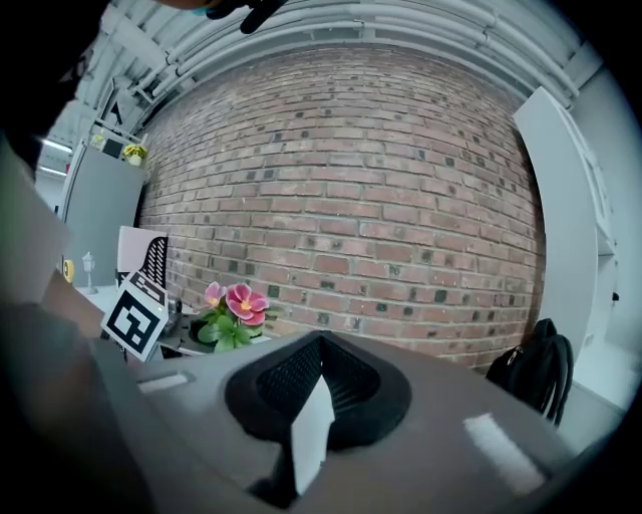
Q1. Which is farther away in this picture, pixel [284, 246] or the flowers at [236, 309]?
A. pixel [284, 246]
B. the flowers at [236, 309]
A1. A. pixel [284, 246]

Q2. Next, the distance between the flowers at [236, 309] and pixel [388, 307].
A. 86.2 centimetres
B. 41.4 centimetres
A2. B. 41.4 centimetres

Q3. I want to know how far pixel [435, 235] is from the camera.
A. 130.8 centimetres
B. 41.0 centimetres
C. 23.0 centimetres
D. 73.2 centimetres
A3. B. 41.0 centimetres

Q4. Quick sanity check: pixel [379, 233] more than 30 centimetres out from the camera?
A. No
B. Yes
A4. B. Yes

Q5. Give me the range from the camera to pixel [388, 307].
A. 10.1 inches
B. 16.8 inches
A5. B. 16.8 inches

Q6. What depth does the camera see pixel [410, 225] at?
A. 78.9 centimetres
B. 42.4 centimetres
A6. B. 42.4 centimetres

